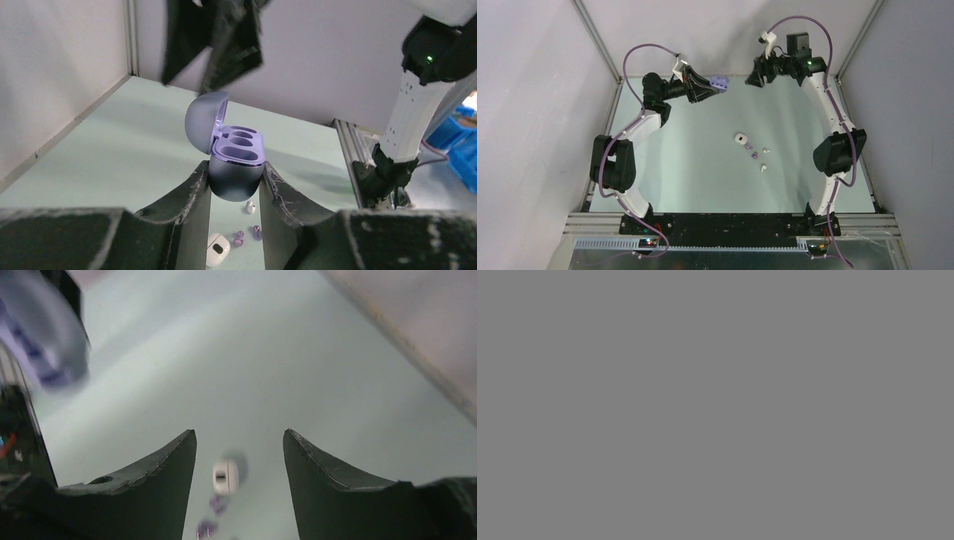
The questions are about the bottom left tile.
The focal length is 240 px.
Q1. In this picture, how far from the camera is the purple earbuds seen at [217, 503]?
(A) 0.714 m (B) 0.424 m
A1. (B)

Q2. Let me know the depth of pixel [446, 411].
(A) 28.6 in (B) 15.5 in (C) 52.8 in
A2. (B)

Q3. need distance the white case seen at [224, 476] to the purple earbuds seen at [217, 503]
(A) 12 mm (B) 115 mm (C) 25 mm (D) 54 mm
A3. (D)

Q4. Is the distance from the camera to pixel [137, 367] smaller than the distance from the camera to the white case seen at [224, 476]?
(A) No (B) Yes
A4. (A)

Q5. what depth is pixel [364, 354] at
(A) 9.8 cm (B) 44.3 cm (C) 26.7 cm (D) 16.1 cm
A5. (B)

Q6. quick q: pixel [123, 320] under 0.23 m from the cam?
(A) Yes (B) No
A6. (B)

